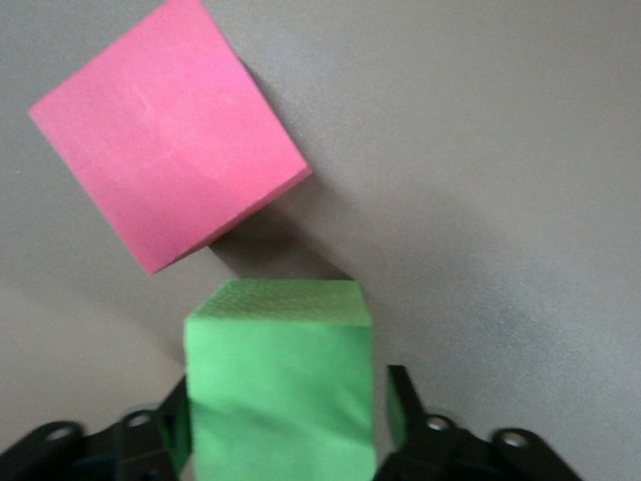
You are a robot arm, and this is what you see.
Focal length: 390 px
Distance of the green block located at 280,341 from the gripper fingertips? 5.5 cm
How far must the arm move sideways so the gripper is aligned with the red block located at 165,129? left by 3.4 cm
